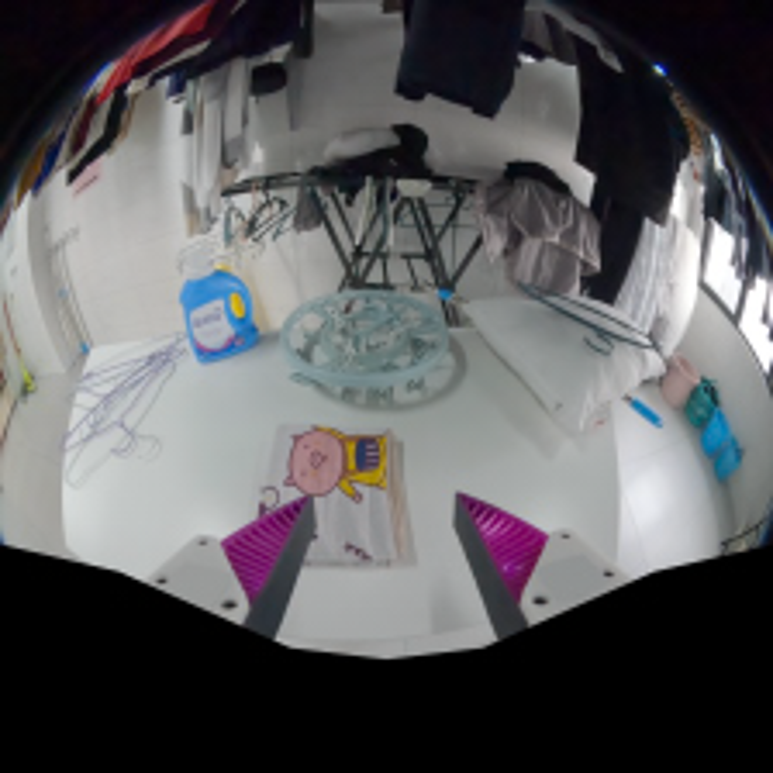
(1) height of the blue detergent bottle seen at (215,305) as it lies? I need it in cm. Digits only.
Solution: 22.4
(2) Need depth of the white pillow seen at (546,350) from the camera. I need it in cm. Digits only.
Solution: 47.3
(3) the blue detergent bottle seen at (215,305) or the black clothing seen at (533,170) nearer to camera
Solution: blue detergent bottle
